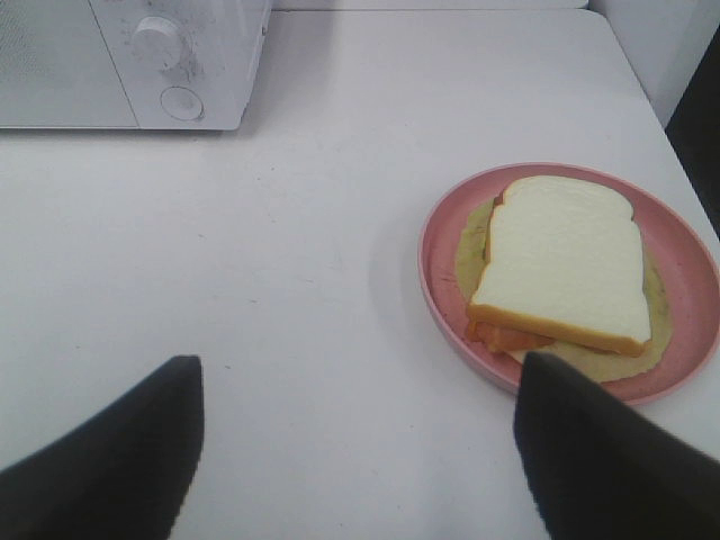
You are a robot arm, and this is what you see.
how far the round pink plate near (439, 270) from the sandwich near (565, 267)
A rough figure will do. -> 4 in
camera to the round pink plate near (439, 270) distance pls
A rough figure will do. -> 17 in
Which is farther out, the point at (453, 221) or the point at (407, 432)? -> the point at (453, 221)
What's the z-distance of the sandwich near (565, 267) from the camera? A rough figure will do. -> 15 in
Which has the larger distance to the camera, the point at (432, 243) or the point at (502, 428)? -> the point at (432, 243)
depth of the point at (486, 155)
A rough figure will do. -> 21 in
